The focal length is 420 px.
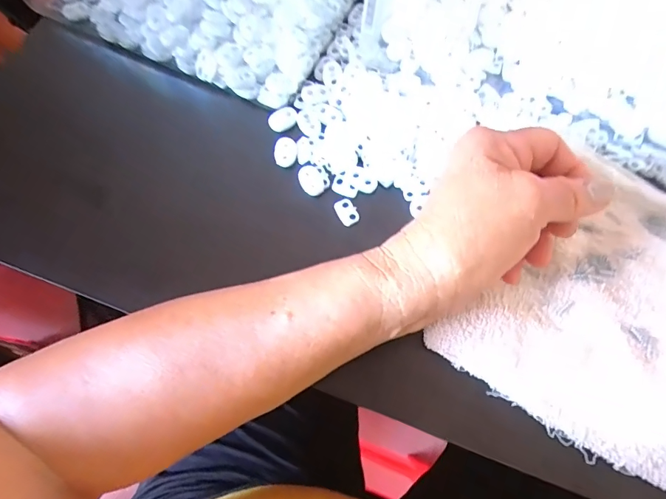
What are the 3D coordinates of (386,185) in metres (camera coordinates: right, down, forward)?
(0.039, -0.046, 0.306)

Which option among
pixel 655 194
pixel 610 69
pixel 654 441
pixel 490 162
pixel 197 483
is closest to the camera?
pixel 490 162

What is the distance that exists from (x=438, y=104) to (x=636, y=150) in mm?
145

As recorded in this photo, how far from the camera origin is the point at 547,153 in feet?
0.743

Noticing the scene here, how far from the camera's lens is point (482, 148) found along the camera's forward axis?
0.208 m

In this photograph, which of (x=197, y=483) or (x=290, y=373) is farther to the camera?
(x=197, y=483)

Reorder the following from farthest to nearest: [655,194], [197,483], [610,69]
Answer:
[197,483], [610,69], [655,194]

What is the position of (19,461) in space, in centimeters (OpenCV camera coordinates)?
(-14.8, 10.1, 20.1)

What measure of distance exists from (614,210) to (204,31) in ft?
1.069

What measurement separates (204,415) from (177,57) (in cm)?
27.3

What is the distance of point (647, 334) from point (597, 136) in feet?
0.473

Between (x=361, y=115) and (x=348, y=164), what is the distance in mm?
42

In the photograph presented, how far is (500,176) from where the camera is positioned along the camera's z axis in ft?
0.653

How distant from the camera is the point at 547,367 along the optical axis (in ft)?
0.804

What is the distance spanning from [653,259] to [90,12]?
46.4 centimetres

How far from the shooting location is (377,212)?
0.996 feet

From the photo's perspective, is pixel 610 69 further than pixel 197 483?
No

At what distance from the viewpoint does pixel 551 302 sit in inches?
10.38

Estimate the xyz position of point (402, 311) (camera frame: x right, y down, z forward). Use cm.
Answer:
(3.3, 3.0, 20.4)

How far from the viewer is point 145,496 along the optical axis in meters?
0.388

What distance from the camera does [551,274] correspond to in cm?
27.0

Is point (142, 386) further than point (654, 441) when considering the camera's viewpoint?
No

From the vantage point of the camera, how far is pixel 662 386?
0.240 meters
